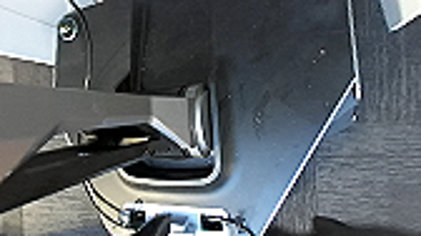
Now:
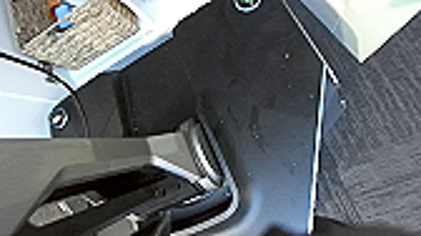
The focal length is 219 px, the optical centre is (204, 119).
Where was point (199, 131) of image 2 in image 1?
[204, 100]
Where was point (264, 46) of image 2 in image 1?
[304, 33]
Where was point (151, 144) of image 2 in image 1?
[154, 104]
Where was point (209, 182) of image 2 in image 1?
[197, 150]
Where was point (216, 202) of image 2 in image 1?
[197, 165]
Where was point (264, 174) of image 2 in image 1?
[250, 159]
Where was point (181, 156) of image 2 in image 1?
[179, 123]
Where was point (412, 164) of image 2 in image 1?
[385, 190]
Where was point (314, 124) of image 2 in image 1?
[316, 133]
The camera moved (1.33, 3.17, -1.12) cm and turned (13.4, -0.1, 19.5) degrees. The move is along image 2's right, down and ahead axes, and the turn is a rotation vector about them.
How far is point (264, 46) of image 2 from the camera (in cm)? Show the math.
In image 1: (304, 33)
Lens distortion: small
Corrected for the turn = (304, 33) rotated by (-13.4, 0.1, -19.5) degrees = (273, 61)
Disparity in y = 61 - 46 = 15 px
Pixels from centre = 61 - 119 = -58 px
Depth = (focal length * move down - pixels from centre * move ahead) / disparity = (219 * 3.17 - (-58) * (-1.12)) / 15 = (694.23 - 64.96) / 15 = 629.27 / 15 = 42.0 cm
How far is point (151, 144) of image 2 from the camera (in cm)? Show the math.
In image 1: (154, 104)
Lens distortion: small
Corrected for the turn = (154, 104) rotated by (-13.4, 0.1, -19.5) degrees = (160, 173)
Disparity in y = 173 - 144 = 29 px
Pixels from centre = 173 - 119 = 54 px
Depth = (focal length * move down - pixels from centre * move ahead) / disparity = (219 * 3.17 - 54 * (-1.12)) / 29 = (694.23 - (-60.48)) / 29 = 754.71 / 29 = 26.0 cm
